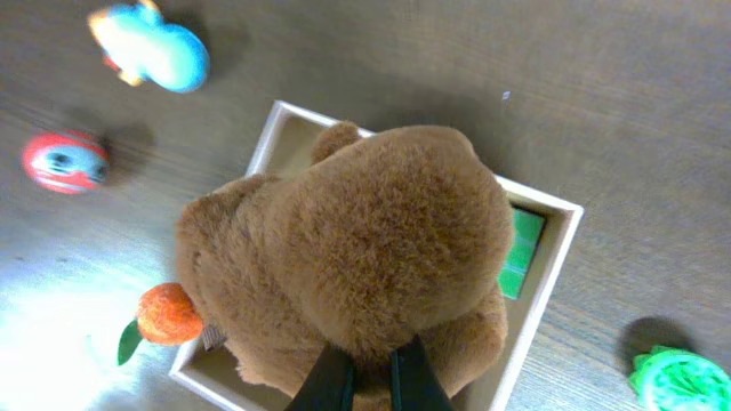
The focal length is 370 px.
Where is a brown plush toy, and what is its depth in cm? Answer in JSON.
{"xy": [344, 256], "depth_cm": 8.2}
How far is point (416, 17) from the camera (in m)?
0.333
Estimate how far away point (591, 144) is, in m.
0.293
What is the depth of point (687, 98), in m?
0.283
